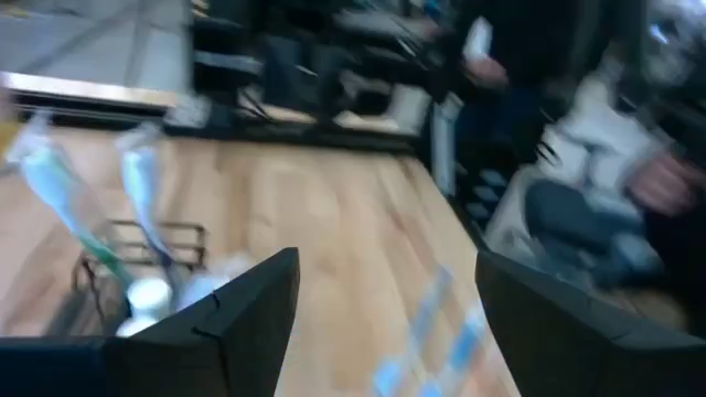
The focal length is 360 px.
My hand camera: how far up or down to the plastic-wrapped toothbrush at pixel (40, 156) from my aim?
Up by 1.6 cm
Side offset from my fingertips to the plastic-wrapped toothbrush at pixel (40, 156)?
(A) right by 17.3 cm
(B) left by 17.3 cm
B
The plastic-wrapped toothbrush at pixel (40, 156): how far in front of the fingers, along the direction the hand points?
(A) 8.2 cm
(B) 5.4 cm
A
